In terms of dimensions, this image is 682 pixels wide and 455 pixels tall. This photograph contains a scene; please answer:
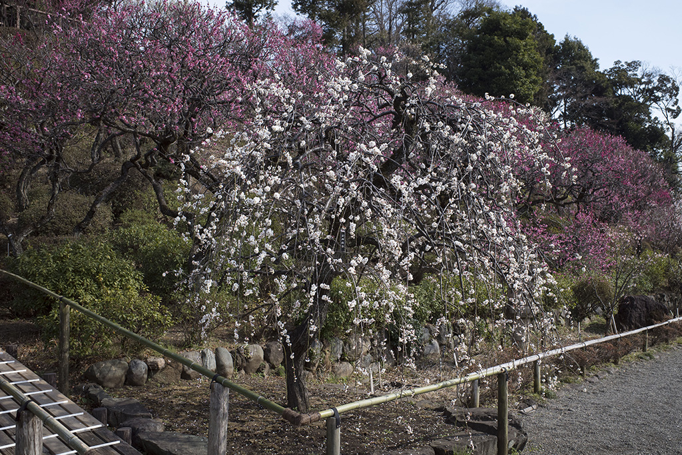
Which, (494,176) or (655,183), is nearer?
(494,176)

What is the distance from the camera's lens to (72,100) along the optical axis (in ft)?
27.0

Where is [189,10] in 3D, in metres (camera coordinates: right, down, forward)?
(-3.03, -4.35, 9.78)

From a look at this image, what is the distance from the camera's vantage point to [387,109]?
5.33m

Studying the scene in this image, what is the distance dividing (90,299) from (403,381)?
3.55m

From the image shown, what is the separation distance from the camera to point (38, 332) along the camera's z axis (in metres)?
6.03

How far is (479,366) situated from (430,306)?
3760 mm

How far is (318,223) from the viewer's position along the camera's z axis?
3328 millimetres

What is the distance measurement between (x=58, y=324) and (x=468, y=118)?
14.8 feet

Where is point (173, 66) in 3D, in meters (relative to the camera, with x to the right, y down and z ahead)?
(-2.88, -2.76, 8.41)

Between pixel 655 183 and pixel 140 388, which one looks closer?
pixel 140 388

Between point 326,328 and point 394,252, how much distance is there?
10.8 feet

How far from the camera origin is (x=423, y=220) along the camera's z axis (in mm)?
3605

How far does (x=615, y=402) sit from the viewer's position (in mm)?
5715

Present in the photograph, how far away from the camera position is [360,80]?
3936mm

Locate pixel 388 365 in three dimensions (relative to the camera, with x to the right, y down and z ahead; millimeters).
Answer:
(690, 1996, 7074)

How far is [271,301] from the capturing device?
168 inches

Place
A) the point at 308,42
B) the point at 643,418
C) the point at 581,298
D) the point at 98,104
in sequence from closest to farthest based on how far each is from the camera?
the point at 643,418
the point at 98,104
the point at 581,298
the point at 308,42

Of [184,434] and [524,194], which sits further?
[524,194]

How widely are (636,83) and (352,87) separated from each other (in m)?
26.6

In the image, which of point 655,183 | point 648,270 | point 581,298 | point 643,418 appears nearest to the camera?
point 643,418

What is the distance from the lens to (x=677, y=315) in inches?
412

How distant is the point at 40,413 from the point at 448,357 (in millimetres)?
6177
